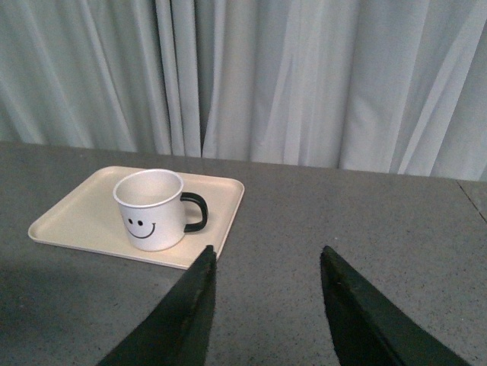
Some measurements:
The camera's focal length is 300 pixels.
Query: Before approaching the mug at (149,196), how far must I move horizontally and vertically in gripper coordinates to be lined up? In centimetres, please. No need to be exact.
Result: left 15 cm; down 17 cm
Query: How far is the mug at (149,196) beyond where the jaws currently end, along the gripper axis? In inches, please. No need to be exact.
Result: 12 in
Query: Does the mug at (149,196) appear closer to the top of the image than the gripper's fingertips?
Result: yes
